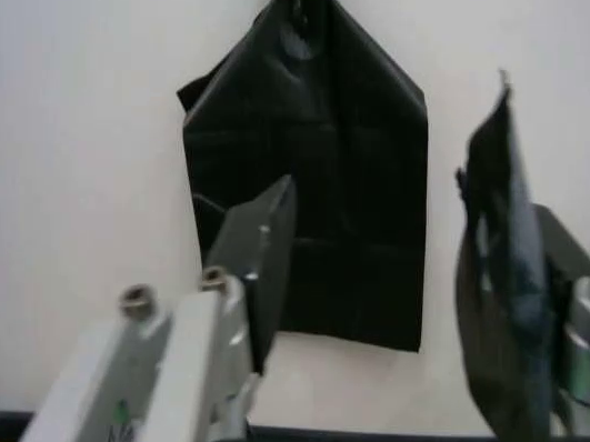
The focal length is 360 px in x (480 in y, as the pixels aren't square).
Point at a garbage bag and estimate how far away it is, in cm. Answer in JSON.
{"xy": [308, 102], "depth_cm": 44.3}
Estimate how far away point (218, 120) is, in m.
0.451
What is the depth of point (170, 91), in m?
0.479
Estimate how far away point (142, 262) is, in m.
0.548
